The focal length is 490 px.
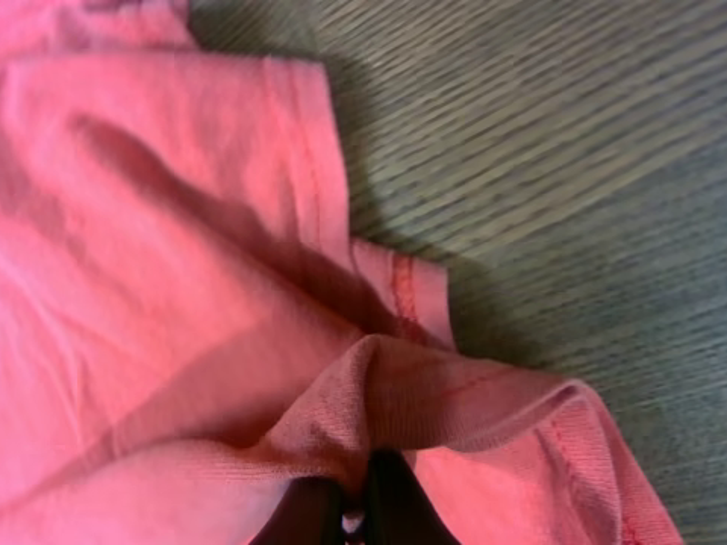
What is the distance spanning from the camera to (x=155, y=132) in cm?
14.6

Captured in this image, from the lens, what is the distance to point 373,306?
13.2 centimetres

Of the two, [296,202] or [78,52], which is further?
[78,52]

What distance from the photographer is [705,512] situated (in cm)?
11.3

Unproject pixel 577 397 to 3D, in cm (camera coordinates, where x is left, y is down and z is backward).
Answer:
(-4.9, 2.9, -11.2)

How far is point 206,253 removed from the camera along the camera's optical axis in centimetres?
14.4

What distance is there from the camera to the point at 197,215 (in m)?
0.147

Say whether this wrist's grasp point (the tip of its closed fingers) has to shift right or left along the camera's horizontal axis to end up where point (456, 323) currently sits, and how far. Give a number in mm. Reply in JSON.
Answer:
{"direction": "right", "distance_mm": 25}

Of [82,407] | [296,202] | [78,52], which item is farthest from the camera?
[82,407]

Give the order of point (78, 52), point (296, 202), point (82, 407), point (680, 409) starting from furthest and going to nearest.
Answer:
point (82, 407) > point (78, 52) > point (296, 202) > point (680, 409)

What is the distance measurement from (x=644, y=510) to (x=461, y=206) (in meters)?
0.085

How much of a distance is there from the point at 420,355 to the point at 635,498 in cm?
6.1

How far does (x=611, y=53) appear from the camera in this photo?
110 millimetres

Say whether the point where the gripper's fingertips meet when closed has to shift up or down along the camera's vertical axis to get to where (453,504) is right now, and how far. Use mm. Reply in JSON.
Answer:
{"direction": "down", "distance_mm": 27}

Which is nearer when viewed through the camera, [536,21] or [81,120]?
[536,21]

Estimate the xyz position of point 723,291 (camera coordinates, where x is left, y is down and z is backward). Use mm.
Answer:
(-79, 4, -107)

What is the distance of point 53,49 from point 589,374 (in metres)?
0.196

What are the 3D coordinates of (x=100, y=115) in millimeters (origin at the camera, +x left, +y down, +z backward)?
(82, -49, -152)

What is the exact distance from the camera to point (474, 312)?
127mm

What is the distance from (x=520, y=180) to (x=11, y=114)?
16.9cm

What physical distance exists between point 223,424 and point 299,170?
8.4 centimetres

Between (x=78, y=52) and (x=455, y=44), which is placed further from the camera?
(x=78, y=52)

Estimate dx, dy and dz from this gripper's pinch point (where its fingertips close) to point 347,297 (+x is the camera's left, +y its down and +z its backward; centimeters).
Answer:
(0.4, -2.8, -4.0)

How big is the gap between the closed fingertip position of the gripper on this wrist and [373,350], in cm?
3.0

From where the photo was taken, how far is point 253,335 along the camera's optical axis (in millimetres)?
144

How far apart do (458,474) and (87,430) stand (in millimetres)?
137

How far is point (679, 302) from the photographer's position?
0.362 feet
